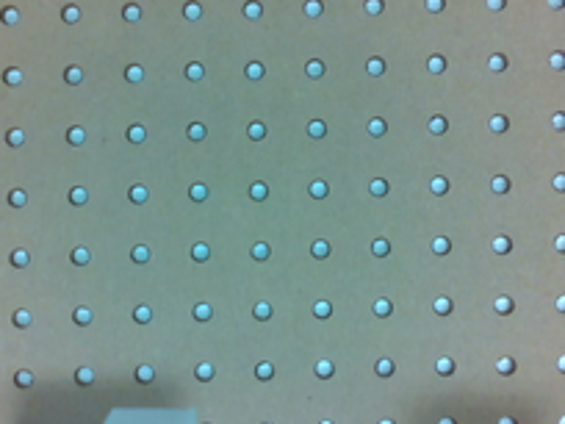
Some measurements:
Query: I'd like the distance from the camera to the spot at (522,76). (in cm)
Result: 35.5 centimetres
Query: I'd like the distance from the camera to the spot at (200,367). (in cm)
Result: 35.1 centimetres
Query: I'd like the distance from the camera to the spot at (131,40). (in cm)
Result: 34.6 centimetres
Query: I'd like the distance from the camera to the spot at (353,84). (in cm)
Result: 35.1 centimetres
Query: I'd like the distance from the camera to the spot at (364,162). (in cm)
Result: 35.2 centimetres
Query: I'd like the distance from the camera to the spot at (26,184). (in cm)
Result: 34.5 centimetres
